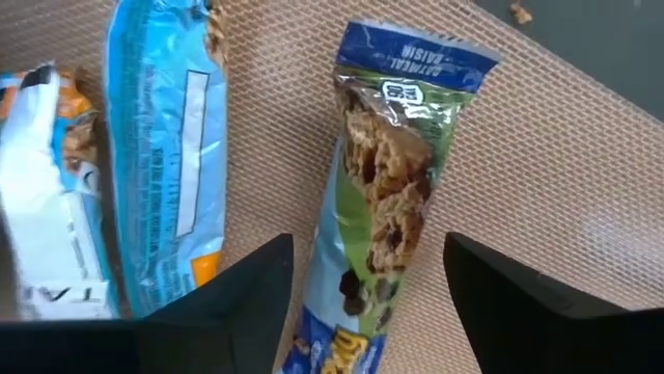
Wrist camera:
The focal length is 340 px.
**Question:** Which is the closer one to the gripper tips, the light-blue bar seen at column 166, row 156 or the blue-and-green oatmeal raisin bar seen at column 384, row 197?
**Answer:** the blue-and-green oatmeal raisin bar

